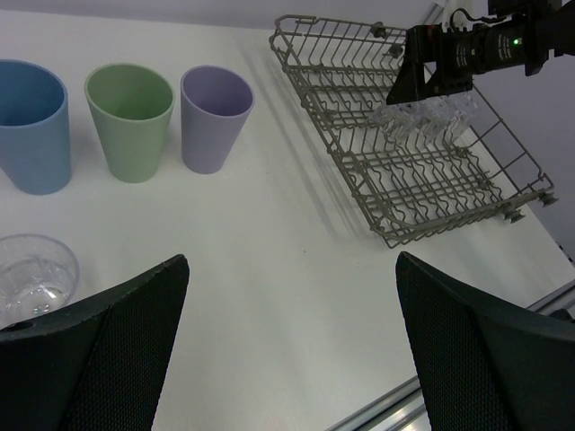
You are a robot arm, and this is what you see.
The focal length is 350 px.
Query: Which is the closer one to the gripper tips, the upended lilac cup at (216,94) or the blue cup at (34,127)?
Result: The blue cup
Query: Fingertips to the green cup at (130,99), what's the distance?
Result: 36.2 centimetres
